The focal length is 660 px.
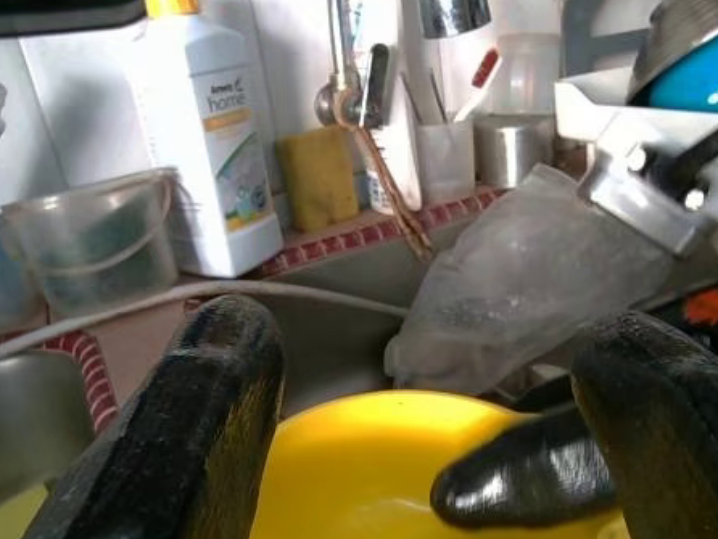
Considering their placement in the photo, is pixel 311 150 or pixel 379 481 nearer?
pixel 379 481

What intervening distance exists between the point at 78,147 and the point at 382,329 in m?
0.308

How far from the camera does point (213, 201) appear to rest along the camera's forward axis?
50.8 cm

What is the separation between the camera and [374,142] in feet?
1.986

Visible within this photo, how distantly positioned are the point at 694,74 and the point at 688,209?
21.39 inches

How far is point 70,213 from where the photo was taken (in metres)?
0.454

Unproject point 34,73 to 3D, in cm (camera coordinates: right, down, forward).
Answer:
(-25.6, -15.5, 52.1)

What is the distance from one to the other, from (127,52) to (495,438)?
44.0cm

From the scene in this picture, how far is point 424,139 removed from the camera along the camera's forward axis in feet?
2.048

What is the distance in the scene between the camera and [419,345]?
0.559 m

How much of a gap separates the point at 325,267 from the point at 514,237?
0.170 m

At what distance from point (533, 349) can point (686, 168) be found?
1.228 ft

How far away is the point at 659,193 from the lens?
159 millimetres

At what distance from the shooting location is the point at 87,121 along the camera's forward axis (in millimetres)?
546

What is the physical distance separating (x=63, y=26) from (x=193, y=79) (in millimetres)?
123

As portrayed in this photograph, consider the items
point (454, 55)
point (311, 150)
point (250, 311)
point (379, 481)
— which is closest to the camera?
point (250, 311)

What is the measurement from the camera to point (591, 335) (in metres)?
0.102

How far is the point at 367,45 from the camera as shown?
589 millimetres

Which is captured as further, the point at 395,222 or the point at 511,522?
the point at 395,222

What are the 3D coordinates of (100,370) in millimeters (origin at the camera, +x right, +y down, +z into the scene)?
(-167, 66, 422)

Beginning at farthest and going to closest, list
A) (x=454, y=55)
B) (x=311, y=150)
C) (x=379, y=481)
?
1. (x=454, y=55)
2. (x=311, y=150)
3. (x=379, y=481)

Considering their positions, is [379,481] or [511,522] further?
[379,481]

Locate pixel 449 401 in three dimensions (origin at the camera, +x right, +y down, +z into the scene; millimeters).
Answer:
(32, 46, 224)
